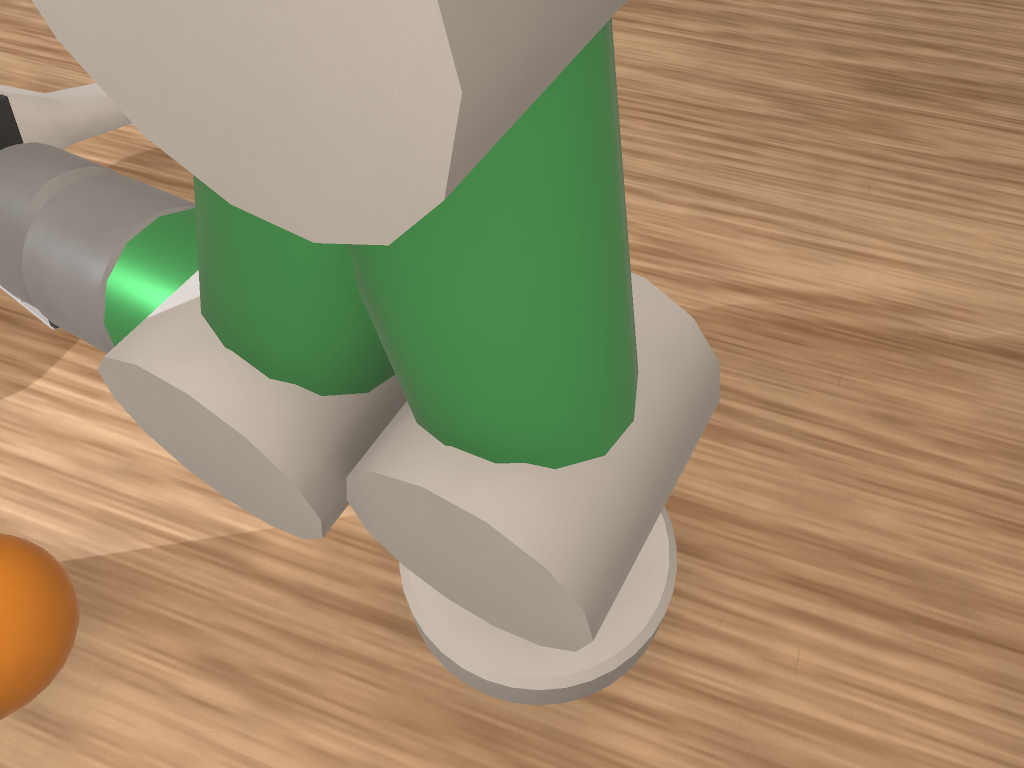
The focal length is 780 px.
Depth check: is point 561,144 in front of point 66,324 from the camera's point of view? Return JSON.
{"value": true}
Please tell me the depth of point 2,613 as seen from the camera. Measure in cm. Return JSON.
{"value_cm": 31.0}
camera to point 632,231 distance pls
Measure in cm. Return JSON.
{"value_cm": 51.4}
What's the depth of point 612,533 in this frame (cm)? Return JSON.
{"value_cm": 23.9}
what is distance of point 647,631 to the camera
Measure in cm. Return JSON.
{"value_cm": 33.3}
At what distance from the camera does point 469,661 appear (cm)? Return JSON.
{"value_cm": 32.6}
